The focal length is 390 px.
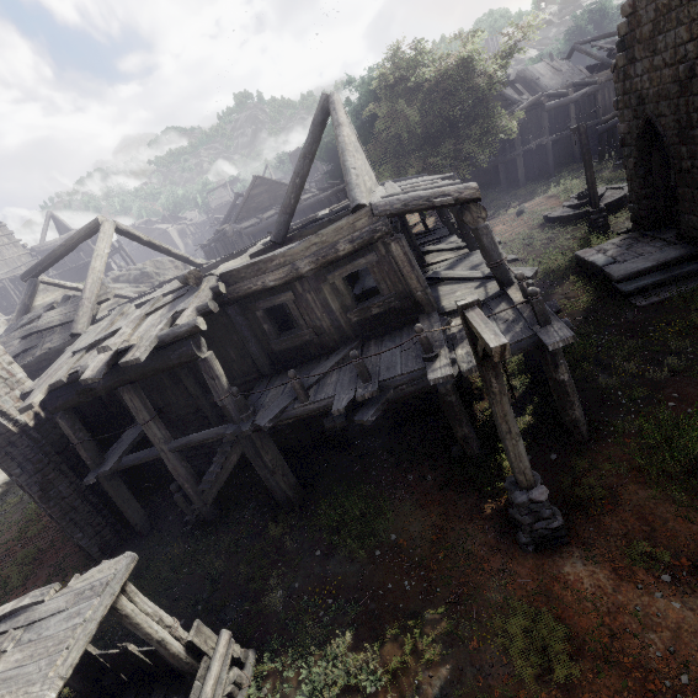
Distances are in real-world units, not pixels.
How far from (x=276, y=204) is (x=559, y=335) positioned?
1387 inches

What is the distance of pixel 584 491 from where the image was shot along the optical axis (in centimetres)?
749

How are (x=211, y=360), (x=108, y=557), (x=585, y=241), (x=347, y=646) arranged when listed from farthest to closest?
(x=585, y=241) → (x=108, y=557) → (x=211, y=360) → (x=347, y=646)

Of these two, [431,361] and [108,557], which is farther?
[108,557]

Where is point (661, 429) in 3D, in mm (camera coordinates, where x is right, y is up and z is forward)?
(6143, -1570, 7702)

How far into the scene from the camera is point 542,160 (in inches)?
1269

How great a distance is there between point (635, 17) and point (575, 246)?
7943mm

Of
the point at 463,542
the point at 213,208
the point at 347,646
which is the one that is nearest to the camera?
the point at 347,646

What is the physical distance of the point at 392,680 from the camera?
605 cm

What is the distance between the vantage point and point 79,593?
5.52 meters

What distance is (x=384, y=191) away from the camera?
42.0ft

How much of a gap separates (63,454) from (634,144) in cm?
2068

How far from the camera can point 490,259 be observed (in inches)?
372

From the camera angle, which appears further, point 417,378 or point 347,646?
point 417,378

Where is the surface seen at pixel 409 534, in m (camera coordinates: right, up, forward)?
(1.27, -3.90, 8.25)

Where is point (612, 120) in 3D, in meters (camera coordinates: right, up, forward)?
(18.31, 15.92, 27.36)

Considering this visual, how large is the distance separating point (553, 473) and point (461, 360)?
3098mm

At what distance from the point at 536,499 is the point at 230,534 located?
754 cm

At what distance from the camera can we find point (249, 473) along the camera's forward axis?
1233 centimetres

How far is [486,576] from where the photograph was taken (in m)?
6.90

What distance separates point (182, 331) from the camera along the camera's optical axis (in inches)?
335

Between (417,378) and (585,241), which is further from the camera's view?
(585,241)

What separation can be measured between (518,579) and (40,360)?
556 inches
